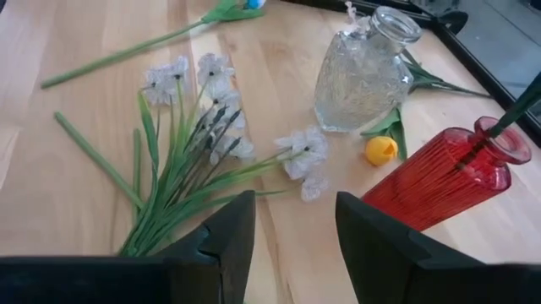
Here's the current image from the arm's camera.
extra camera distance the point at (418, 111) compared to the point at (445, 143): 21 cm.
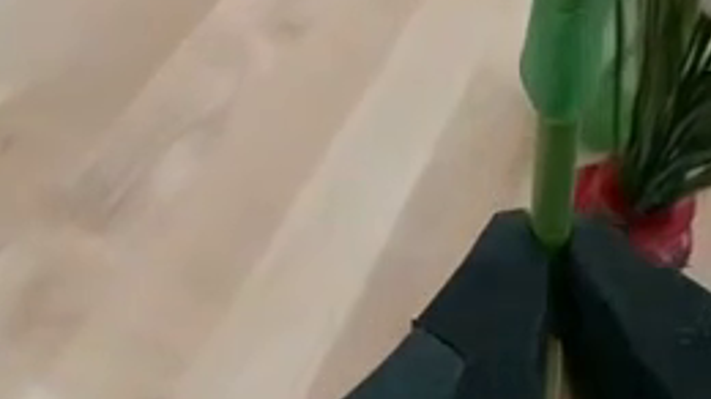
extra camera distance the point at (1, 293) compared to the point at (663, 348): 32 cm.
